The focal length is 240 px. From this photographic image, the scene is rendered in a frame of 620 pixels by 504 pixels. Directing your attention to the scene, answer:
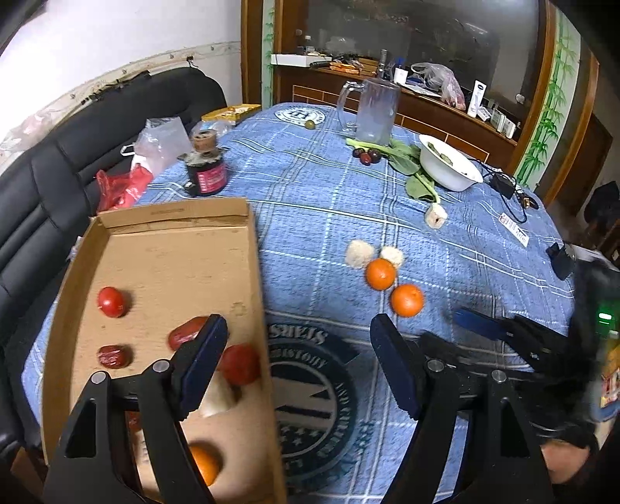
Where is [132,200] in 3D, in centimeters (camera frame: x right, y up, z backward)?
(-47.9, 15.5, -55.5)

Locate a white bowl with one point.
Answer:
(450, 165)

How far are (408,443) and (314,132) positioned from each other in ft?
1.801

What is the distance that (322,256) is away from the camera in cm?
26.2

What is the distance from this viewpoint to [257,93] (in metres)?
1.259

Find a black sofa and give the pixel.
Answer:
(47, 175)

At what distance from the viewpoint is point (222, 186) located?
1.070 feet

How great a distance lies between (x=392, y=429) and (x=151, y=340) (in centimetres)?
22.2

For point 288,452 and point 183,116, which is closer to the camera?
point 288,452

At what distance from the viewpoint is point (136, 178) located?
566 millimetres

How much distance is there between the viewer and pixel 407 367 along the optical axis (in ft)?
0.236

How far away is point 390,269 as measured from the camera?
0.741ft

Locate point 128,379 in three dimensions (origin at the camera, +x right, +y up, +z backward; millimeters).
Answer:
(-62, -46, -62)

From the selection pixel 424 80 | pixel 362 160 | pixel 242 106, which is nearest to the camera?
pixel 362 160

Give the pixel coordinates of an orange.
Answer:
[205,463]

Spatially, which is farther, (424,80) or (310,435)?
(424,80)

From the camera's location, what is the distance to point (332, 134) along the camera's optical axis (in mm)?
478

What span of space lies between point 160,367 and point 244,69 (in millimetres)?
1559

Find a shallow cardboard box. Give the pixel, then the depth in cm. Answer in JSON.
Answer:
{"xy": [171, 256], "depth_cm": 23.8}

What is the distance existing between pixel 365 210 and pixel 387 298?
0.124m

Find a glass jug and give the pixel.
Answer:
(374, 111)

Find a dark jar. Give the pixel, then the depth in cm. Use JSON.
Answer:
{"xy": [205, 171], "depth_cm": 29.1}

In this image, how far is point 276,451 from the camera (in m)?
0.112
